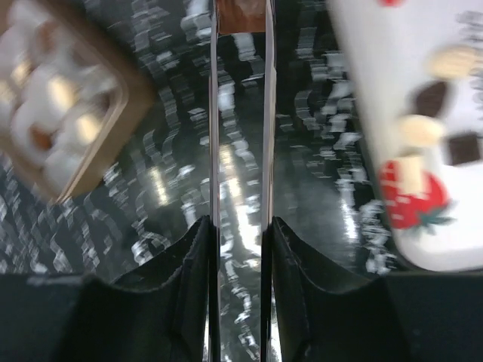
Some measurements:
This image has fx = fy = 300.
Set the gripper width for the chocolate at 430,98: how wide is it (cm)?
2.4 centimetres
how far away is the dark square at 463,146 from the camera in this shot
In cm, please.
26.4 centimetres
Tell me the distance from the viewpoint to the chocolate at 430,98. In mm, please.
257 millimetres
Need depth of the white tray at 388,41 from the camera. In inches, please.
10.2 inches
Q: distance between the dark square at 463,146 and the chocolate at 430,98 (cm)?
5.4 centimetres
